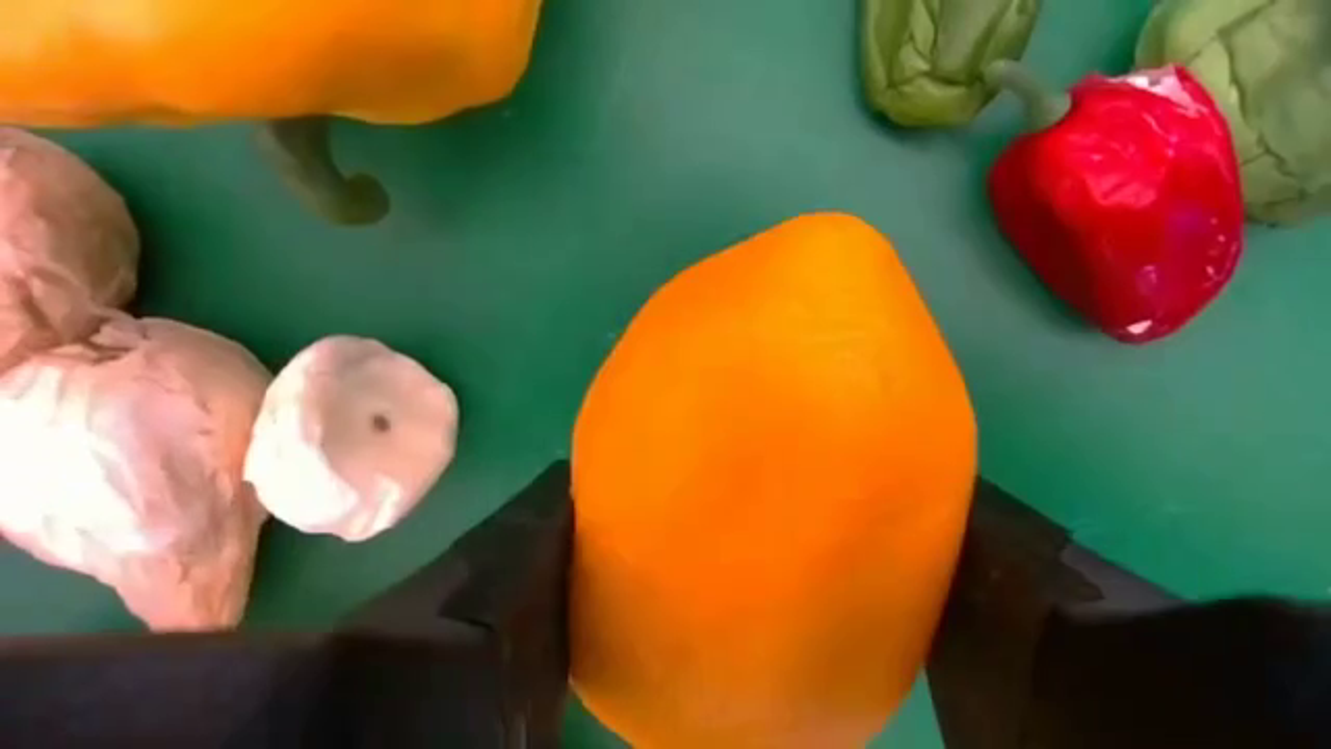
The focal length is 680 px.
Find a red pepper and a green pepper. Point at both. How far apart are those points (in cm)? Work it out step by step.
Red pepper: at (1115, 194), depth ≈ 8.9 cm
Green pepper: at (930, 42), depth ≈ 9.7 cm
Difference across the image ≈ 3.2 cm
Depth difference = 9.7 - 8.9 = 0.8 cm
Straight-line distance = √(difference across the image² + depth difference²) = √(3.2² + 0.8²) = 3.3 cm
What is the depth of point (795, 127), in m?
0.11
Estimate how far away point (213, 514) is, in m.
0.10
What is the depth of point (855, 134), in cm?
11.3
